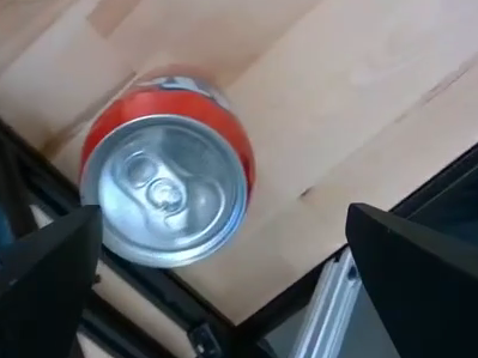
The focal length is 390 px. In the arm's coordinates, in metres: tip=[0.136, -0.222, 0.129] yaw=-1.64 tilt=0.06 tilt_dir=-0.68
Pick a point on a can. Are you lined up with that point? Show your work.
Can: pixel (168, 156)
Where the gripper would land: (222, 200)
Gap right in the image ≈ -0.017 m
Gap up in the image ≈ 0.015 m
Image right, in the arm's axes = (cos(yaw), sin(yaw)) = (cos(-1.64), sin(-1.64)) = (-0.069, -0.998)
Image up, in the arm's axes = (-sin(yaw), cos(yaw)) = (0.998, -0.069)
Move = gap right · image right + gap up · image up = -0.017 · (-0.069, -0.998) + 0.015 · (0.998, -0.069) = (0.016, 0.016) m
Goal = tip + move = (0.136, -0.222) + (0.016, 0.016) = (0.152, -0.206) m
Length of the move = √(0.016² + 0.016²) = 0.023 m
Lined up (within 0.02 m)? 0.023 ≥ 0.02, so no
